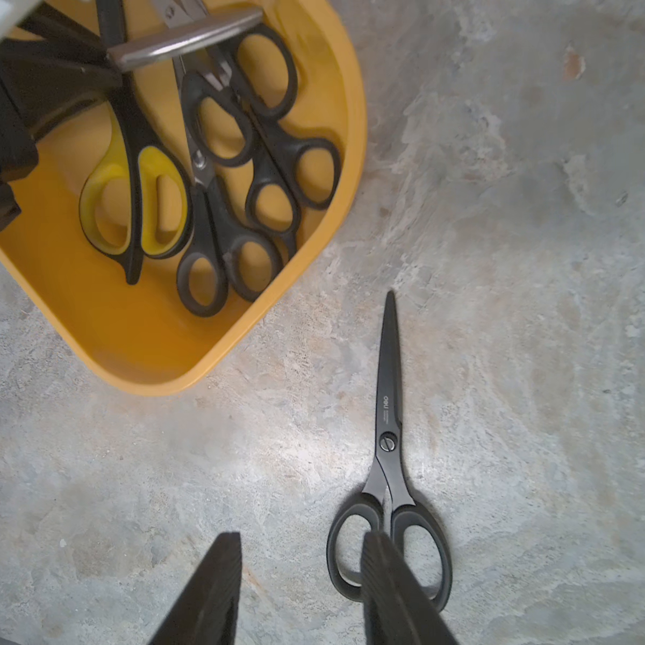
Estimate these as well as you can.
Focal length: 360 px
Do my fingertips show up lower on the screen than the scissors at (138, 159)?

yes

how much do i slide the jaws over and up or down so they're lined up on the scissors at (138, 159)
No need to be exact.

left: 9 cm, up: 8 cm

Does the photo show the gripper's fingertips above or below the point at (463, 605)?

above

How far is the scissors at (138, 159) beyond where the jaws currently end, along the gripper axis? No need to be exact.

16 cm

